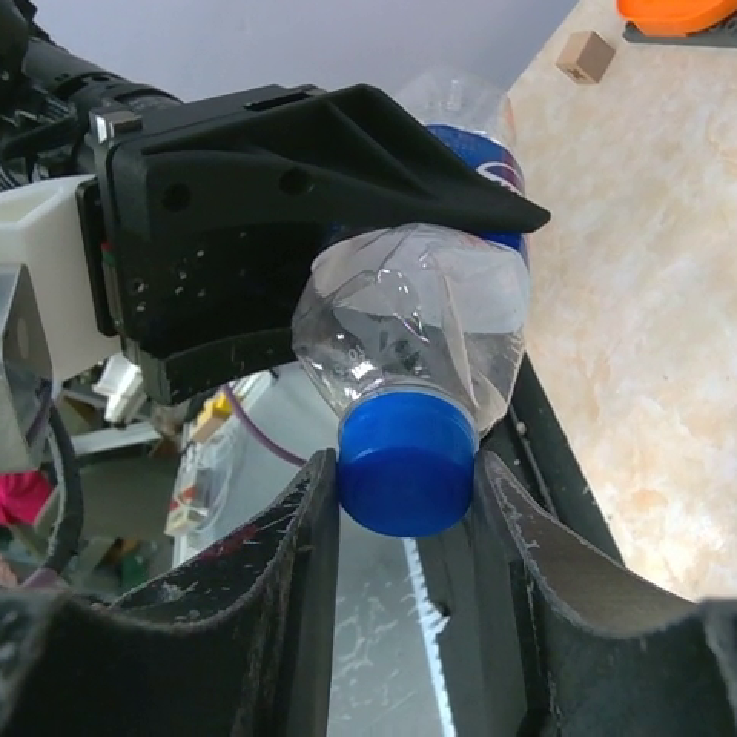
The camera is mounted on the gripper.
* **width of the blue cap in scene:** 2.7 centimeters.
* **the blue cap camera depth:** 13.2 centimeters.
